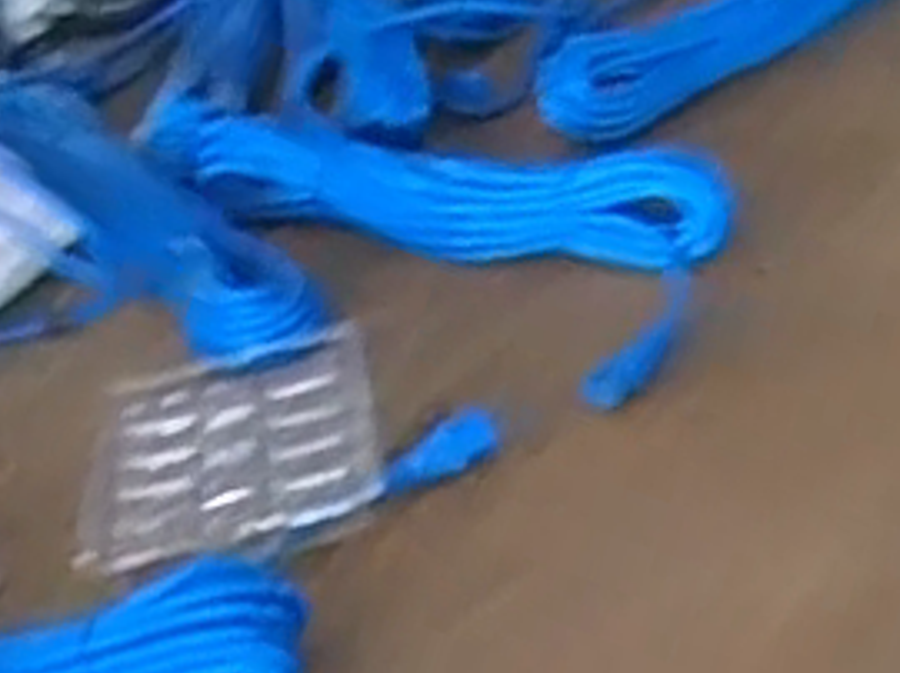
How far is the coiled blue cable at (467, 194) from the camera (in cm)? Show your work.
Endpoints: (153, 155), (734, 214)
Physical size ~ 35.4 cm
Size in the image = sqrt((734 - 153)**2 + (214 - 155)**2) = 584 px
Focal length ~ 1880 px
Depth = focal length * physical size / size in the image = 1880 * 35.4 / 584 = 114.0 cm
